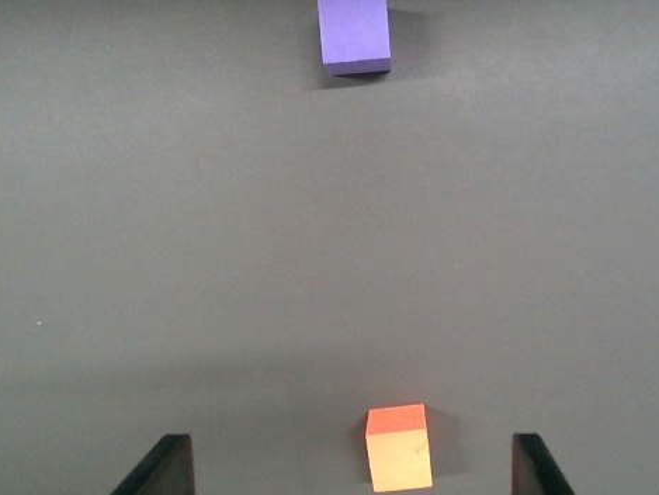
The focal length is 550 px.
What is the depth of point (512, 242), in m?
0.566
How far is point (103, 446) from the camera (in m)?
0.622
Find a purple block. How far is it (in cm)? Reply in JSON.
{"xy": [353, 30], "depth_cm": 48.7}
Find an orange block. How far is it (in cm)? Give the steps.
Position in the image: (399, 450)
Endpoints: (393, 407), (402, 490)
Span in pixels = √((402 − 393)² + (490 − 407)²) = 83 px
Real span ≈ 8.3 cm
Distance from the camera = focal length × real span / span in pixels = 550 × 8.3 / 83 = 55.0 cm
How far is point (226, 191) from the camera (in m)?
0.570
